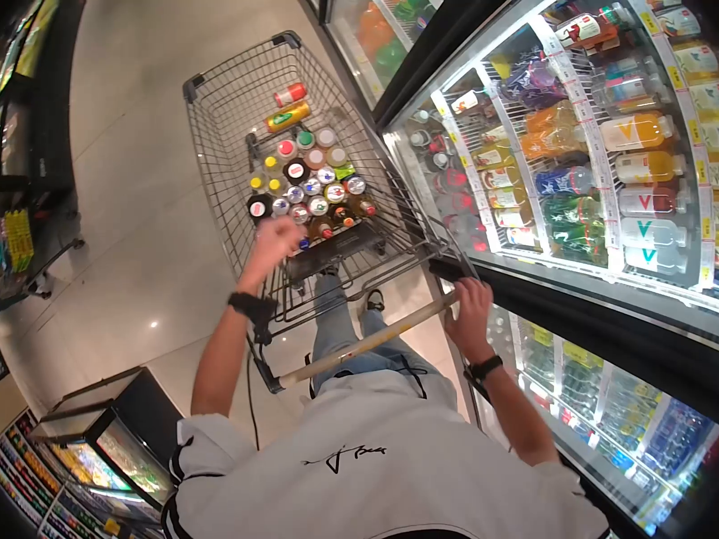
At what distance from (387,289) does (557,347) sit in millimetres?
897

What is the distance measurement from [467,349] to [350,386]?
0.237 meters

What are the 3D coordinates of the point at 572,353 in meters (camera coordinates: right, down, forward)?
(0.729, 0.295, 0.706)

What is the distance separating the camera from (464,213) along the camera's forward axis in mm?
1050

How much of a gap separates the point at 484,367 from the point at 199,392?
49.4 centimetres

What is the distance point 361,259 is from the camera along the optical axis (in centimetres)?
133.8

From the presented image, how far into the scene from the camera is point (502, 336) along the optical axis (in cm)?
118.6

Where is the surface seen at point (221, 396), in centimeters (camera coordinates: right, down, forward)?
(-20.2, 18.9, 34.1)

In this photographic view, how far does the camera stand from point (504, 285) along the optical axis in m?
0.707

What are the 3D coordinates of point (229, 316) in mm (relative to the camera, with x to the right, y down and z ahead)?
(-205, 76, 400)

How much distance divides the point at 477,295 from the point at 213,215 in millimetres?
594

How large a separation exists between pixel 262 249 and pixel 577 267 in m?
0.749

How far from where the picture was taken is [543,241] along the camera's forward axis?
66.5 cm

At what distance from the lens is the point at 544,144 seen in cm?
51.9

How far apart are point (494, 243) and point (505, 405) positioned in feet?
2.192

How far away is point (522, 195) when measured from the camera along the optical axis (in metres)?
0.735

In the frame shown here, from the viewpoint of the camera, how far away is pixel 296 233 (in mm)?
480

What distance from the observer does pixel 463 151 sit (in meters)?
0.833
